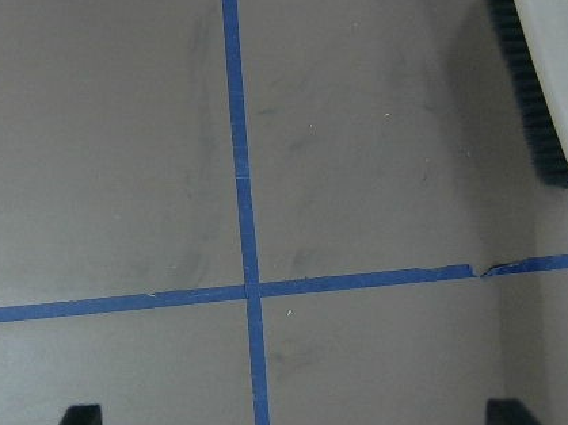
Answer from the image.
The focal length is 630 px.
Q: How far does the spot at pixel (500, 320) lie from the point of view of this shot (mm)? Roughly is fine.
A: 452 millimetres
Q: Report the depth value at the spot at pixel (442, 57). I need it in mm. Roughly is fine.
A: 430 millimetres
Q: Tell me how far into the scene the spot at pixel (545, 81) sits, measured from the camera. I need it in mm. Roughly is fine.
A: 393 millimetres
